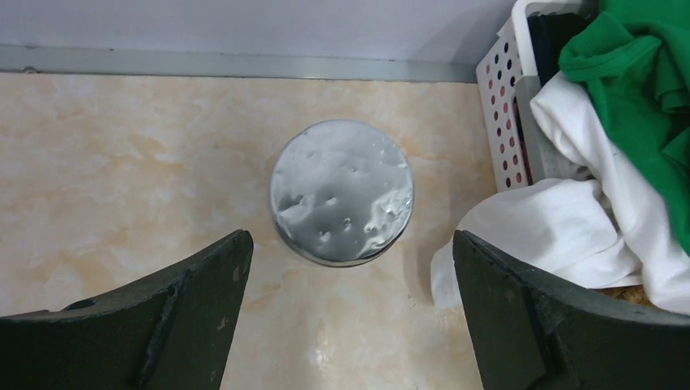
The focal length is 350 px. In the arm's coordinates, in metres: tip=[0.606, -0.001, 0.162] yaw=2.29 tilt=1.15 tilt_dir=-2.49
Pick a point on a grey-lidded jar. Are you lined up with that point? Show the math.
Grey-lidded jar: at (342, 191)
Spot straight below the gripper: (350, 240)
Error right in the picture ~ -0.007 m
Error up in the picture ~ 0.015 m
Picture right, in the arm's axes = (cos(yaw), sin(yaw)) = (cos(2.29), sin(2.29)) = (-0.659, 0.752)
Picture up, in the arm's axes = (-sin(yaw), cos(yaw)) = (-0.752, -0.659)
Move = error right * picture right + error up * picture up = -0.007 * (-0.659, 0.752) + 0.015 * (-0.752, -0.659) = (-0.007, -0.015) m
New position = tip + move = (0.606, -0.001) + (-0.007, -0.015) = (0.599, -0.016) m
Length of the move = sqrt((-0.007)**2 + (-0.015)**2) = 0.017 m
Lined up (within 0.02 m)? 0.017 < 0.02, so yes
